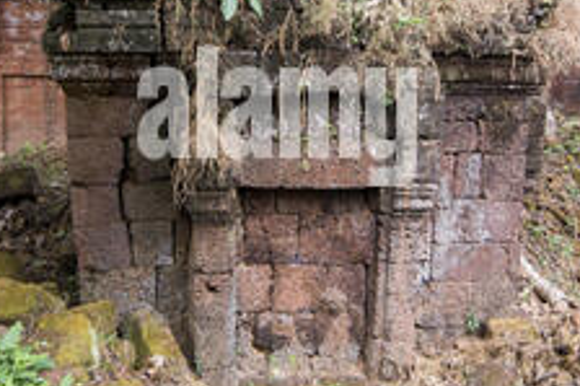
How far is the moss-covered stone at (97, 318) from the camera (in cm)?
343.6
